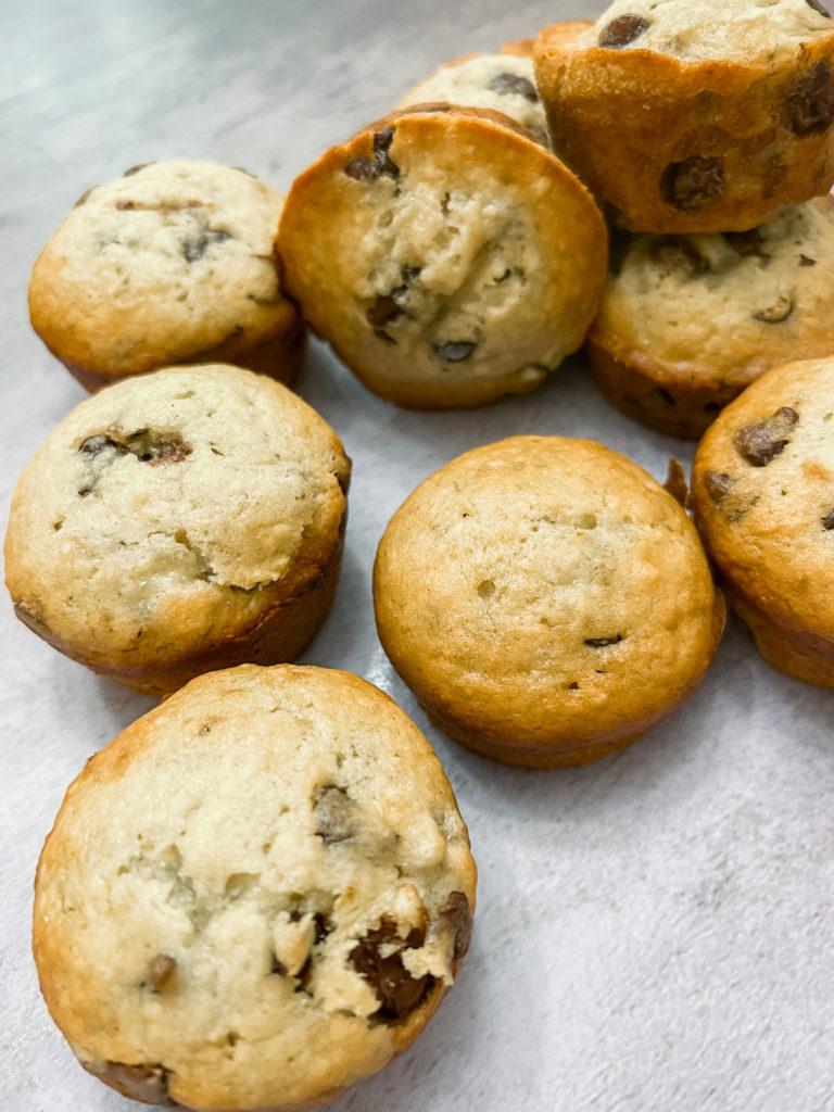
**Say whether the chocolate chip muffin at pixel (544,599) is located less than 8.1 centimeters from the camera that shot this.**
No

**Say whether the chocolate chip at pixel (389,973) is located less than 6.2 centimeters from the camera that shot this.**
No

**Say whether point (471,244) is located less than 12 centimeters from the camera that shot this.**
No

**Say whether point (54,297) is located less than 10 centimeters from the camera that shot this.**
No

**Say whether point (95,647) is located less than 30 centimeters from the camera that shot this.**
Yes

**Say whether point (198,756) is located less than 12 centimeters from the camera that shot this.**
No

